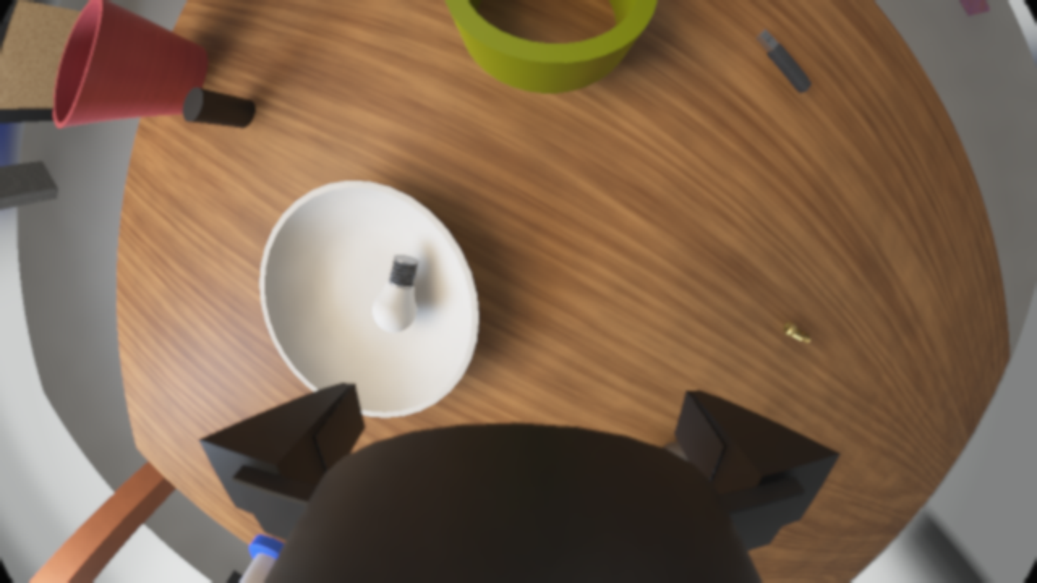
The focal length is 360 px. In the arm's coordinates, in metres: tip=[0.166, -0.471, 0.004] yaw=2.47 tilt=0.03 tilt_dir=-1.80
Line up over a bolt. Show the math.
Bolt: pixel (798, 332)
Where the gripper would land: (524, 311)
Offset right in the image: about 0.184 m
Offset up in the image: about -0.010 m
Image right, in the arm's axes = (cos(yaw), sin(yaw)) = (cos(2.47), sin(2.47)) = (-0.783, 0.622)
Image up, in the arm's axes = (-sin(yaw), cos(yaw)) = (-0.622, -0.783)
Move = offset right * image right + offset up * image up = 0.184 * (-0.783, 0.622) + (-0.010) * (-0.622, -0.783) = (-0.138, 0.122) m
Target = tip + move = (0.166, -0.471) + (-0.138, 0.122) = (0.028, -0.349) m
Distance to move = sqrt((-0.138)^2 + 0.122^2) = 0.184 m
Already lined up (within 0.02 m)? 0.184 >= 0.02, so no
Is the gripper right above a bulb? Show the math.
Bulb: pixel (397, 297)
Where the gripper would land: (524, 311)
Offset right in the image: about -0.062 m
Offset up in the image: about 0.014 m
Image right, in the arm's axes = (cos(yaw), sin(yaw)) = (cos(2.47), sin(2.47)) = (-0.783, 0.622)
Image up, in the arm's axes = (-sin(yaw), cos(yaw)) = (-0.622, -0.783)
Move = offset right * image right + offset up * image up = -0.062 * (-0.783, 0.622) + 0.014 * (-0.622, -0.783) = (0.040, -0.050) m
Target = tip + move = (0.166, -0.471) + (0.040, -0.050) = (0.206, -0.521) m
Distance to move = sqrt(0.040^2 + (-0.050)^2) = 0.064 m
Lined up (within 0.02 m)? 0.064 >= 0.02, so no
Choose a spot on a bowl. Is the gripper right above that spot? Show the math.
Bowl: pixel (341, 287)
Where the gripper would land: (524, 311)
Offset right in the image: about -0.108 m
Offset up in the image: about 0.012 m
Image right, in the arm's axes = (cos(yaw), sin(yaw)) = (cos(2.47), sin(2.47)) = (-0.783, 0.622)
Image up, in the arm's axes = (-sin(yaw), cos(yaw)) = (-0.622, -0.783)
Move = offset right * image right + offset up * image up = -0.108 * (-0.783, 0.622) + 0.012 * (-0.622, -0.783) = (0.077, -0.077) m
Target = tip + move = (0.166, -0.471) + (0.077, -0.077) = (0.243, -0.548) m
Distance to move = sqrt(0.077^2 + (-0.077)^2) = 0.109 m
Lined up (within 0.02 m)? 0.109 >= 0.02, so no
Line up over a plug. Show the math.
Plug: pixel (785, 62)
Where the gripper would land: (524, 311)
Offset right in the image: about 0.153 m
Offset up in the image: about 0.161 m
Image right, in the arm's axes = (cos(yaw), sin(yaw)) = (cos(2.47), sin(2.47)) = (-0.783, 0.622)
Image up, in the arm's axes = (-sin(yaw), cos(yaw)) = (-0.622, -0.783)
Move = offset right * image right + offset up * image up = 0.153 * (-0.783, 0.622) + 0.161 * (-0.622, -0.783) = (-0.220, -0.031) m
Target = tip + move = (0.166, -0.471) + (-0.220, -0.031) = (-0.054, -0.502) m
Distance to move = sqrt((-0.220)^2 + (-0.031)^2) = 0.222 m
Already lined up (within 0.02 m)? 0.222 >= 0.02, so no
